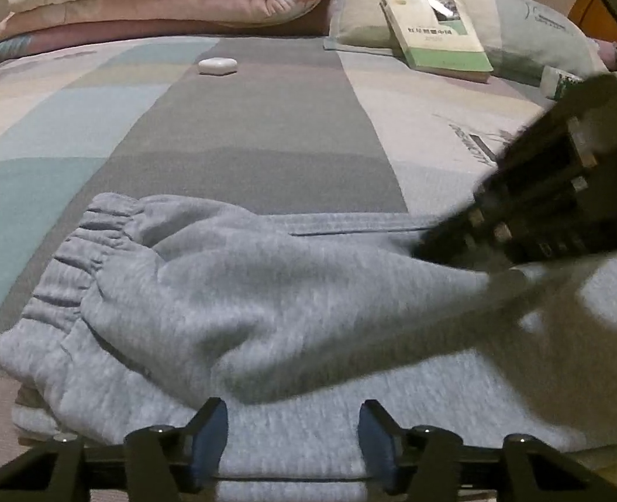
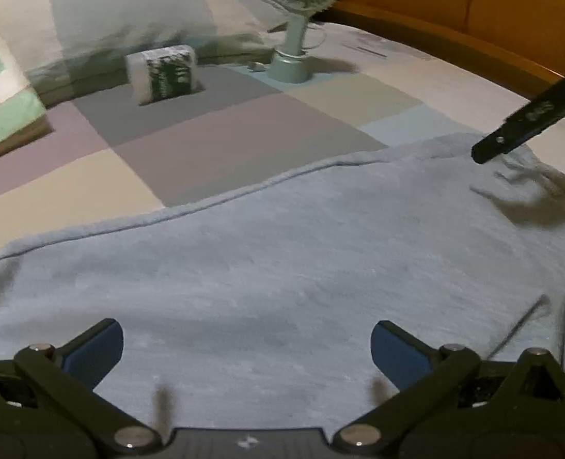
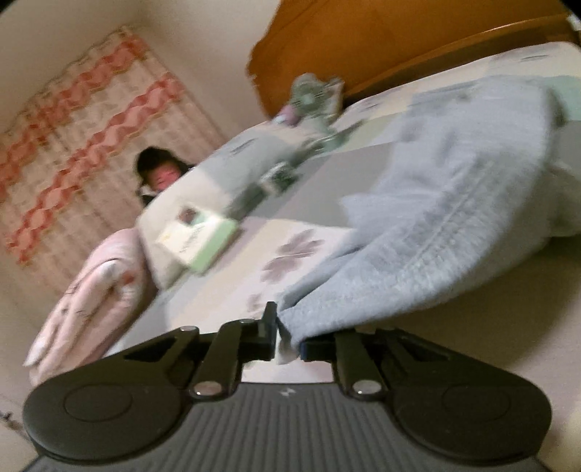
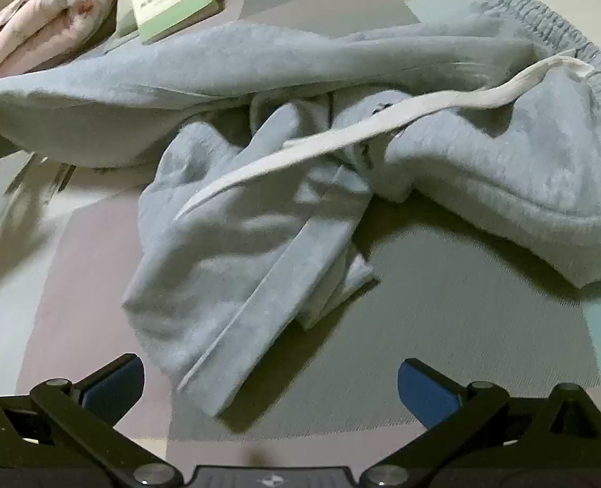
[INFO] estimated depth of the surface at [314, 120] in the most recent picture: 238 millimeters
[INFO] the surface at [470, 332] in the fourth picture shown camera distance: 184 millimeters
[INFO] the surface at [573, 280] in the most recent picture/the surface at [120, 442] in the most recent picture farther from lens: The surface at [573, 280] in the most recent picture
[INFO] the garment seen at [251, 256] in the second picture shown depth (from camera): 258 millimeters
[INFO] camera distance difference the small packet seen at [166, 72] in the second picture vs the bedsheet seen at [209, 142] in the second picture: 58 millimeters
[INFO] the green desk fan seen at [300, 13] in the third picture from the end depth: 493 millimeters
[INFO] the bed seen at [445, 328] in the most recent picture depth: 190 millimeters
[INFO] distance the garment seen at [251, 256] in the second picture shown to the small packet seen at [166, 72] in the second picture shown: 301 millimeters
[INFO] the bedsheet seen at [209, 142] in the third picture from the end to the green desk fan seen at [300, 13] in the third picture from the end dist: 272 millimeters
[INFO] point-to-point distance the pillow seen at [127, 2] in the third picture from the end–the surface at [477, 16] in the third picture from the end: 687 millimeters
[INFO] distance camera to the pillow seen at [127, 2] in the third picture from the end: 470 millimeters
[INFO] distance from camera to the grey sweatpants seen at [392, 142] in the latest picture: 203 millimeters
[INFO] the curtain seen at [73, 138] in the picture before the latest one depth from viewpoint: 1729 millimeters
